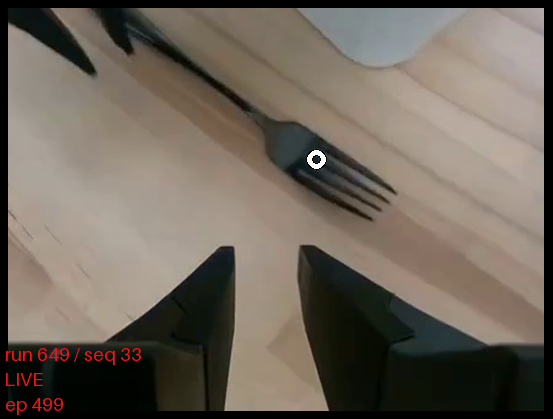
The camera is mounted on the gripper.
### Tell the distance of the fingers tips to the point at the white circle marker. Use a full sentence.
The gap from the gripper tips to the point at the white circle marker is around 4.0 inches.

